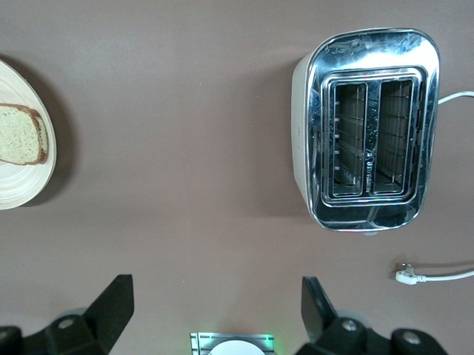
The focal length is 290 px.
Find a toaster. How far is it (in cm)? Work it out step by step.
Pixel: (370, 129)
Endpoints: (360, 230), (367, 29)
Apparent span = √((367 - 360)² + (230 - 29)²) = 201 px
Real span ≈ 24.5 cm
Depth = focal length · real span / apparent span = 290 · 24.5 / 201 = 35.3 cm
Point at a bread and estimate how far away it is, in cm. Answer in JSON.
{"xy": [22, 133], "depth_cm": 51.0}
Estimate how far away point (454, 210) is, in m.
0.56
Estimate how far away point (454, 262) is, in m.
0.59
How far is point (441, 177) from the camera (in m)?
0.54
